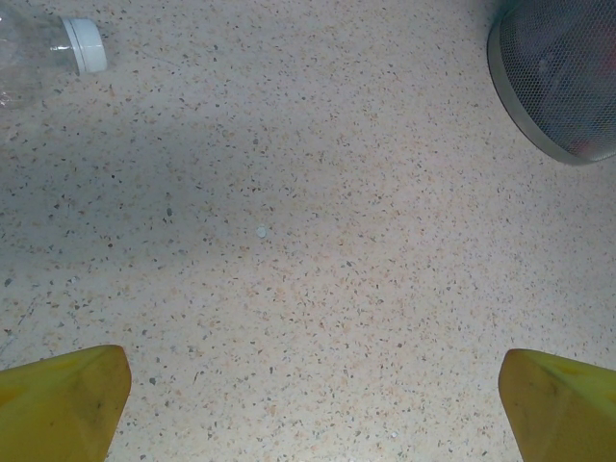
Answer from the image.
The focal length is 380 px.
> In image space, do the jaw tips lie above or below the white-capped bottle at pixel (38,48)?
below
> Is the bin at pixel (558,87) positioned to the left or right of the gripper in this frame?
right
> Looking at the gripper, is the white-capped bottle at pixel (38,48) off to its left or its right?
left
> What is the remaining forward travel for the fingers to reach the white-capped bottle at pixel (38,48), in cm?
20.0 cm
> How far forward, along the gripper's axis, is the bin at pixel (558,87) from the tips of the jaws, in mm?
324 mm
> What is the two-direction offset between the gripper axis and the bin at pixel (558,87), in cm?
23.8 cm right, then 3.3 cm up
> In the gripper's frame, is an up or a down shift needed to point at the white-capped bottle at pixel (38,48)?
up
